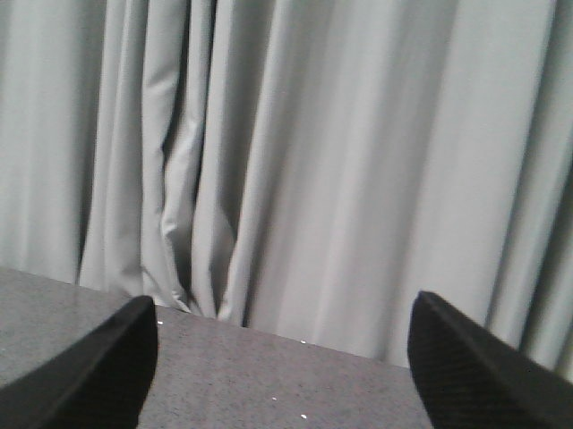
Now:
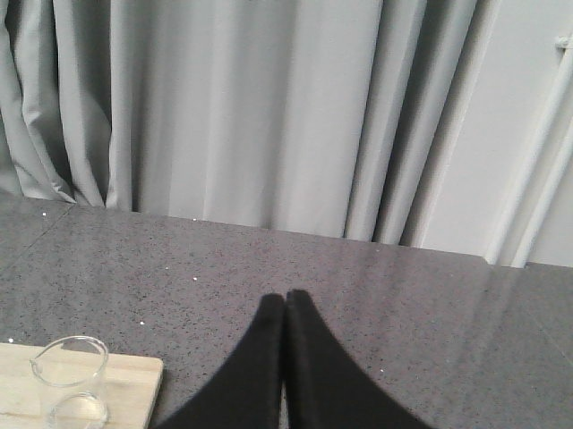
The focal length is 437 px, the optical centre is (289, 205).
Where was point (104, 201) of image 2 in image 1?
[216, 313]
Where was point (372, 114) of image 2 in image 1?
[509, 246]
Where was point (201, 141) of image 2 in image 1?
[318, 260]
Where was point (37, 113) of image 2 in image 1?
[173, 225]
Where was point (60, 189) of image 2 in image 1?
[179, 298]
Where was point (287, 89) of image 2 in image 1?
[412, 214]
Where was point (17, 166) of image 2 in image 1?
[144, 273]
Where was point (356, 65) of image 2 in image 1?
[492, 193]
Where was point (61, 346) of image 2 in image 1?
out of view
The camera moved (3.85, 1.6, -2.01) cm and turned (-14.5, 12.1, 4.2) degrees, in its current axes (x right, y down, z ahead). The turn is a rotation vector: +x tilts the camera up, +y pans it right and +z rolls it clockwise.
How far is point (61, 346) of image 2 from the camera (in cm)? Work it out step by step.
Same point in image 1: out of view, so can't triangulate
Estimated depth ≈ 39.7 cm
